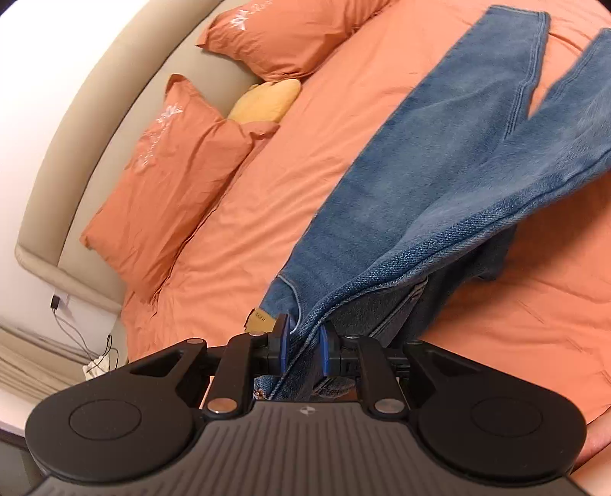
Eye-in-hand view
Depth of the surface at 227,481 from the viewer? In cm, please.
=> The depth is 4 cm.
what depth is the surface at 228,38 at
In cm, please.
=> I'd estimate 66 cm.
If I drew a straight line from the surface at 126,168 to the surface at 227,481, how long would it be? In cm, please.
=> My estimate is 90 cm.
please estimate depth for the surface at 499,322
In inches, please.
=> About 9 in.
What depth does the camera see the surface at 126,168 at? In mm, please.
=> Somewhere near 705 mm.
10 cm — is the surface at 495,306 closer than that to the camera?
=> no
